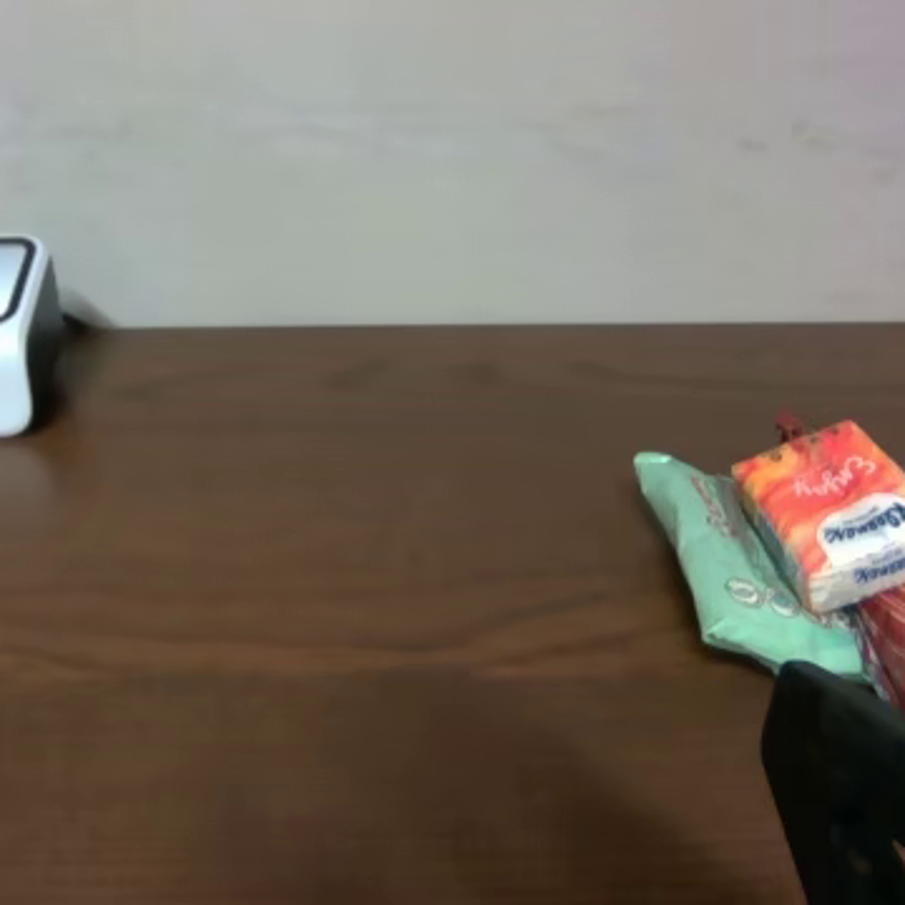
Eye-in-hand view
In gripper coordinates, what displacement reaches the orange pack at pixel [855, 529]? 0.193 m to the right, 0.084 m down, 0.196 m forward
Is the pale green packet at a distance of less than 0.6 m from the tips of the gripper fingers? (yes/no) yes
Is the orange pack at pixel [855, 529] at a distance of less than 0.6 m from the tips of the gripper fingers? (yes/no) yes
